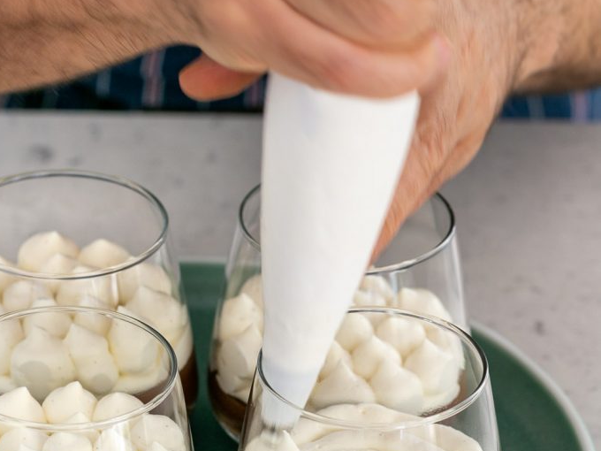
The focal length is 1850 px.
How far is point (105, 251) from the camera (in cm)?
81.0
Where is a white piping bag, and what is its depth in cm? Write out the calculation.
Position in the image: (321, 221)
Opposite edges: (280, 425), (345, 96)
Size in the image = sqrt((345 - 280)^2 + (425 - 96)^2) = 335 px
Actual size ≈ 10.8 cm
Distance = focal length * actual size / size in the image = 1850 * 10.8 / 335 = 59.6 cm
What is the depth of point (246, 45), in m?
0.61
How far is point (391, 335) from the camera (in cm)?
73.7
